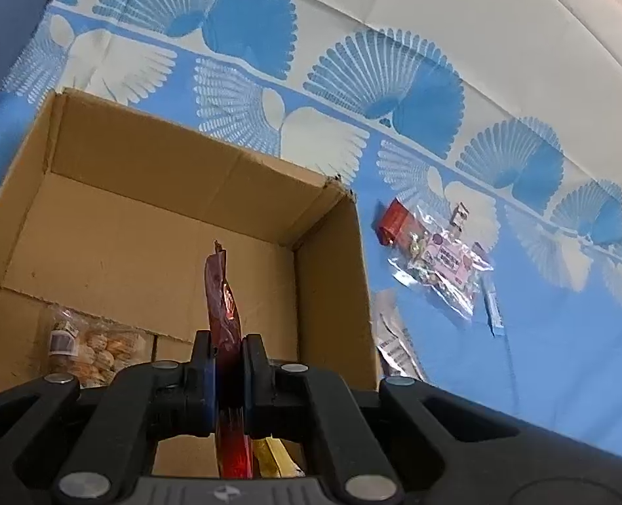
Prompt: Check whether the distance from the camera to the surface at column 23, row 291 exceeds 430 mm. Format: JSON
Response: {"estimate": false}

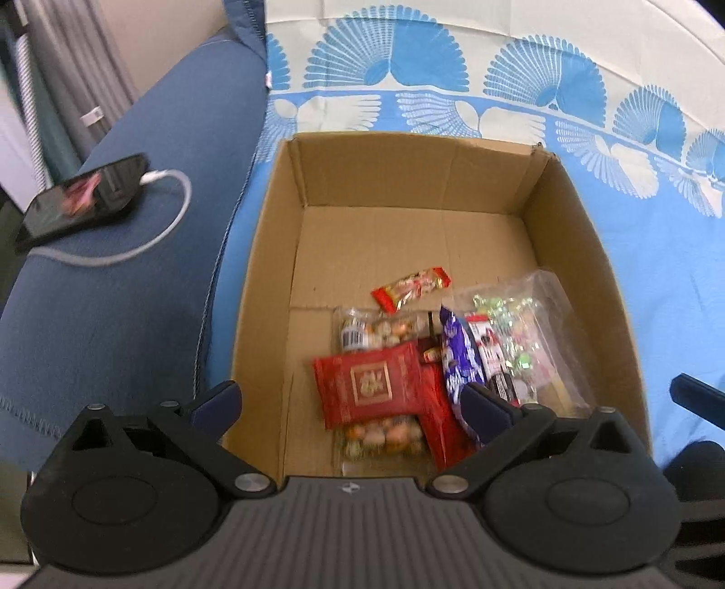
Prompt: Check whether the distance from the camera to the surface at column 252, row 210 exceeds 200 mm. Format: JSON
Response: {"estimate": true}

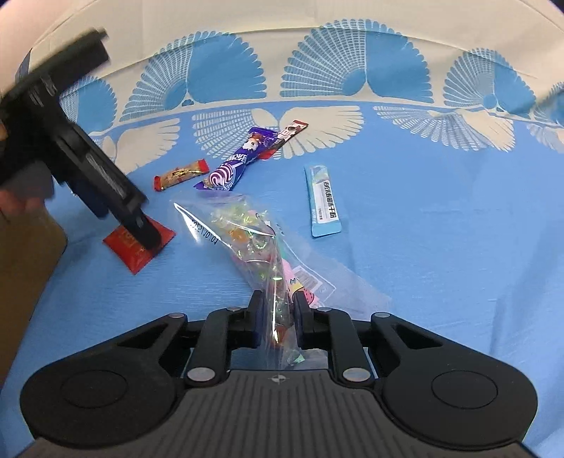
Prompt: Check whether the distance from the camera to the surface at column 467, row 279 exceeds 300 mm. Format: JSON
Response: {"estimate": false}

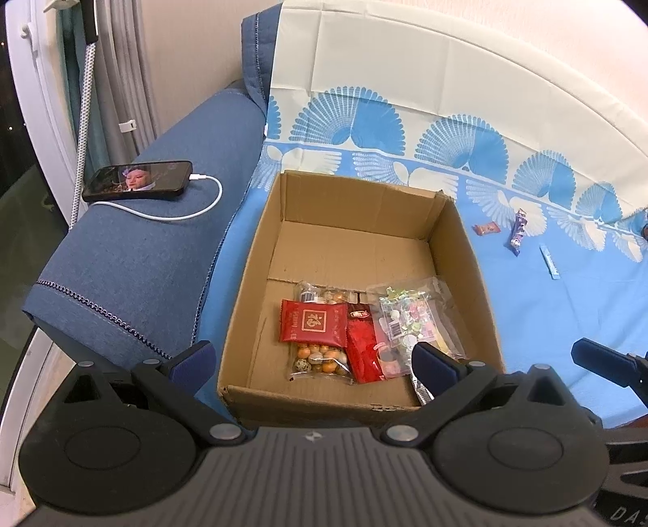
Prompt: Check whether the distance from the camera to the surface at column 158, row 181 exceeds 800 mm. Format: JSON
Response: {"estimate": false}

